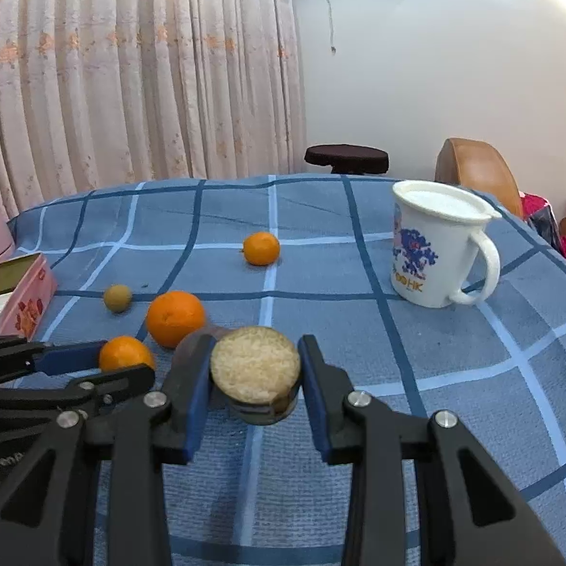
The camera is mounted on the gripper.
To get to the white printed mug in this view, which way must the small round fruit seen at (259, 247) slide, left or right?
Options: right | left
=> right
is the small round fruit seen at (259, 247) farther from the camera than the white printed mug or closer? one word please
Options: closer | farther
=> farther
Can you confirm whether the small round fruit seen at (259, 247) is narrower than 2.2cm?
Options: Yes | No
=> No
